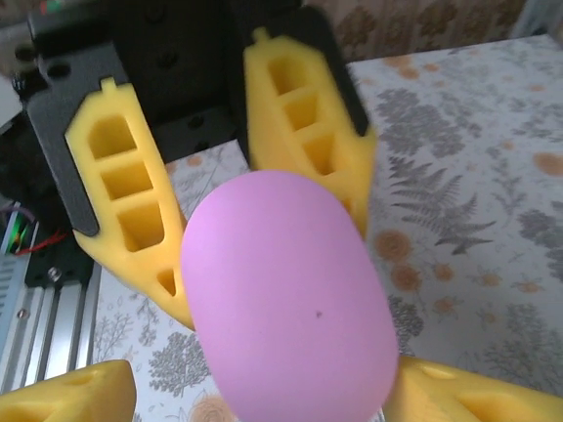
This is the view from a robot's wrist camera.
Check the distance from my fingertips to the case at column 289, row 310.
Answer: 2.9 centimeters
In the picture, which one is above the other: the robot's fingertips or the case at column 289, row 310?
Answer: the case at column 289, row 310
